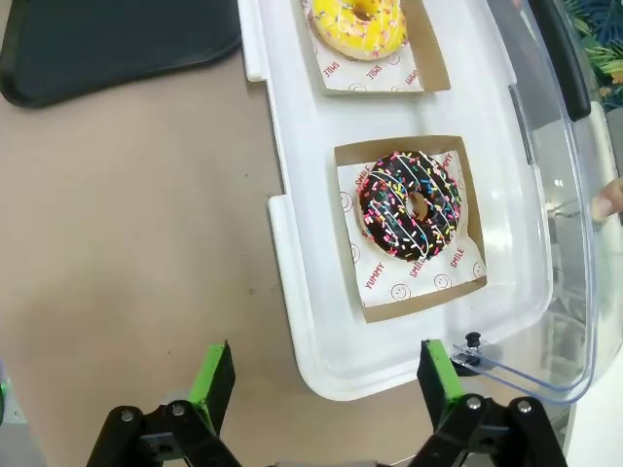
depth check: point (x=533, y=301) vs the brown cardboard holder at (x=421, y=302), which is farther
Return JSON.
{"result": "point (x=533, y=301)"}
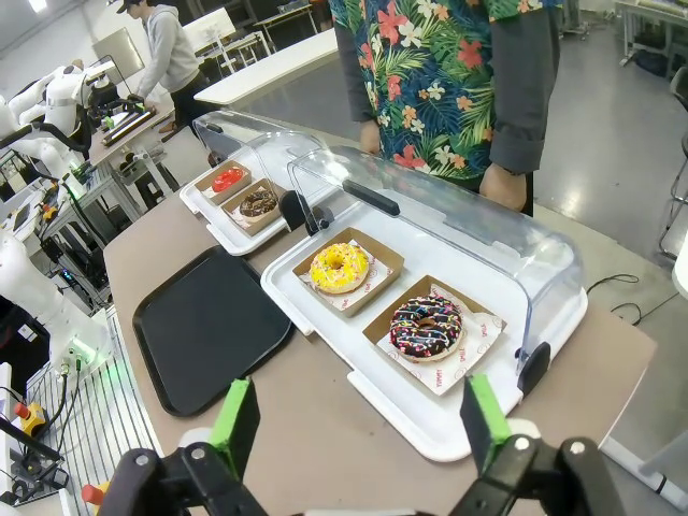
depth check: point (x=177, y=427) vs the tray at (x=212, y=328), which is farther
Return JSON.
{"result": "tray at (x=212, y=328)"}
